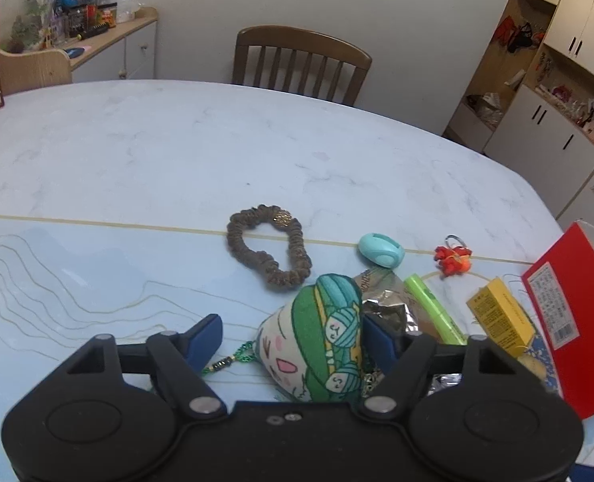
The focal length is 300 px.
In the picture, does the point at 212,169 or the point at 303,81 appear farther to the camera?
the point at 303,81

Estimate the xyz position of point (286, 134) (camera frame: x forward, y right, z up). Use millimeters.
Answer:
(351, -13, 132)

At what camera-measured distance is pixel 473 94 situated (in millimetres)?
2344

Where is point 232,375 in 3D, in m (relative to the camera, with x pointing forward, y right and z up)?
(0.163, -0.039, -0.080)

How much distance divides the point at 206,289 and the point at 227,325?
3.0cm

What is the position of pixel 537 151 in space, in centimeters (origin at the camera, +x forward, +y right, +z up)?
(165.8, 185.3, 70.9)

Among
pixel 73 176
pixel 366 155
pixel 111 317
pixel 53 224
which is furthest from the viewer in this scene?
pixel 366 155

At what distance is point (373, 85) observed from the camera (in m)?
1.060

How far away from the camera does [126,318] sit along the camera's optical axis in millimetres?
166

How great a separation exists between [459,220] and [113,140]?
422mm

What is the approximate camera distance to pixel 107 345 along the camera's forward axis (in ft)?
0.254

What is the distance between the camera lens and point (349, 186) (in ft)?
1.023

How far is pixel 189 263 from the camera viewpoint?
0.674 feet

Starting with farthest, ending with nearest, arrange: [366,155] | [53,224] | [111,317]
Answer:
[366,155]
[53,224]
[111,317]

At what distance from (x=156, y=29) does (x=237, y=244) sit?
1.036 m

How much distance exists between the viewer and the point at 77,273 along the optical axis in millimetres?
173

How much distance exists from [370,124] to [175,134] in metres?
0.294

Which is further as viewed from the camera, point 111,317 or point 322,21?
point 322,21

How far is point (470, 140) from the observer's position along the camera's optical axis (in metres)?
2.421

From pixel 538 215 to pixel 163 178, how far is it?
0.634m

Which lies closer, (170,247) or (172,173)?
(170,247)

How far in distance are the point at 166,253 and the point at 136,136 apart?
0.176m

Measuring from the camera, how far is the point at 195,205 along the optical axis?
243 mm
